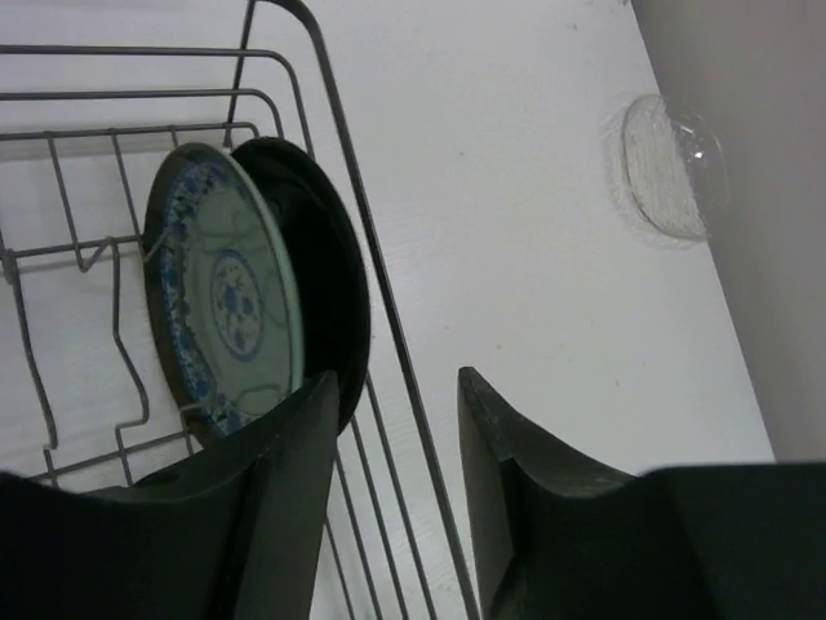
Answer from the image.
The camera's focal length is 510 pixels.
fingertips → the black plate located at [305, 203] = 89 mm
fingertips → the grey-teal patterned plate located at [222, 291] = 131 mm
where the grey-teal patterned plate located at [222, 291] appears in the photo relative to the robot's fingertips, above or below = above
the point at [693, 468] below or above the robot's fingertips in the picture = below
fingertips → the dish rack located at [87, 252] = 229 mm
